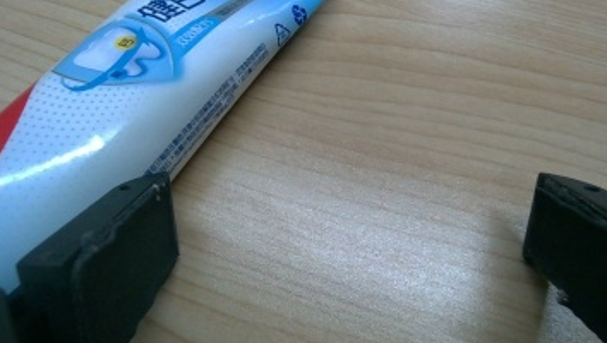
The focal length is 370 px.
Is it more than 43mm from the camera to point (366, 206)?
Yes
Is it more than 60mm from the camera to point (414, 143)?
Yes
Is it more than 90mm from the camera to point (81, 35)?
Yes
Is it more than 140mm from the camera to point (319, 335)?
No
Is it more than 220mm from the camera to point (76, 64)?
No
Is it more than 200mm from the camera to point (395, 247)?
No
